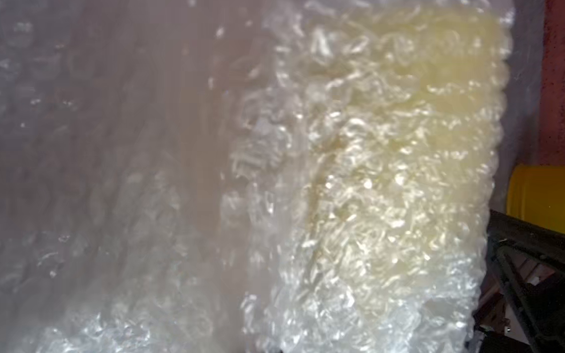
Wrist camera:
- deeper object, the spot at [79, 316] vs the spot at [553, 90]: The spot at [553, 90]
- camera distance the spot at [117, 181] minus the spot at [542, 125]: -485 mm
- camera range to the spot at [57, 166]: 103 mm
